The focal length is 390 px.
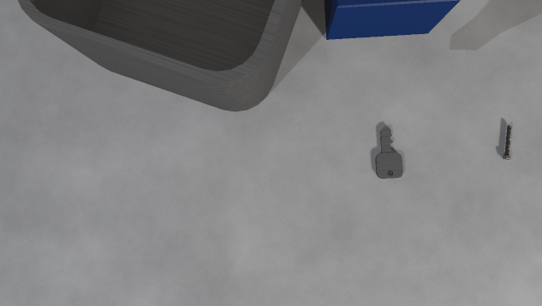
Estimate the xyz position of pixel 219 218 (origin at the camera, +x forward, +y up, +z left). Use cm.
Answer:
(28.3, -4.7, 3.7)

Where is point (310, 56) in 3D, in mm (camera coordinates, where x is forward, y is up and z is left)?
(292, 71, -29)

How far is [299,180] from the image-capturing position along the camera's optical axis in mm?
284

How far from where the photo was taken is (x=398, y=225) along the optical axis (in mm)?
280

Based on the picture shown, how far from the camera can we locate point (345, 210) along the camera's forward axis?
28.2cm

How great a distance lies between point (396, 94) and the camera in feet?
0.945

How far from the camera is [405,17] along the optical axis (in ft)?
0.852

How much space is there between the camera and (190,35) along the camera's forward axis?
292 mm

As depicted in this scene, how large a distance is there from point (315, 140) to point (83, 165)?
0.172 meters

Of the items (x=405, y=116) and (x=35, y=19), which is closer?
(x=35, y=19)

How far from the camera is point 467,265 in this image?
27.7 centimetres

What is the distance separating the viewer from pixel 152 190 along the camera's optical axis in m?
0.286

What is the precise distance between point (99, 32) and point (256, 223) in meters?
0.183

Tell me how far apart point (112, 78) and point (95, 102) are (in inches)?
0.87

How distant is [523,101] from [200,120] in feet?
0.763

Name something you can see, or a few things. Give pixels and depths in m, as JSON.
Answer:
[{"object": "key", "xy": [388, 158], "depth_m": 0.281}, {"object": "bin", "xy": [173, 18], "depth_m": 0.293}, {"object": "bolt", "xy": [508, 143], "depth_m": 0.280}]
